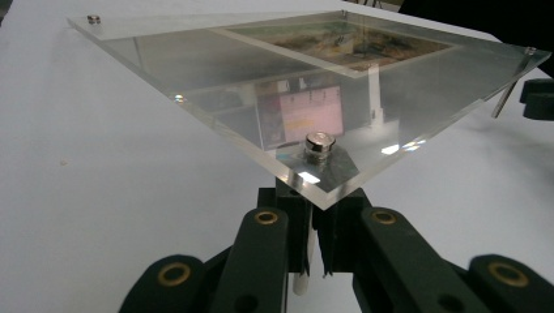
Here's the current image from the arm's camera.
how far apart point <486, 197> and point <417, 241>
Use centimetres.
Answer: 21.8 cm.
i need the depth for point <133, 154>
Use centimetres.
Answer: 15.9 cm.
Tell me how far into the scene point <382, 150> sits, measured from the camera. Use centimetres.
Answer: 8.6 cm.
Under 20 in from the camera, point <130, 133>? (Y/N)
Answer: Y.
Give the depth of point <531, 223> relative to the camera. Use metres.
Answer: 0.223 m.
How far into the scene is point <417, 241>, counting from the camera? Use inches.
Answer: 2.4 in.
